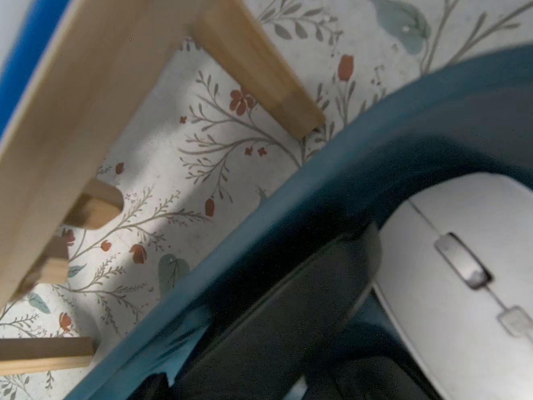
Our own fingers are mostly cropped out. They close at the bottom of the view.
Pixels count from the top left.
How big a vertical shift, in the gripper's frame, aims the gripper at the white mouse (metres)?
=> 0.035m up
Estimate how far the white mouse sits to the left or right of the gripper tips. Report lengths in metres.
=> 0.073m to the right
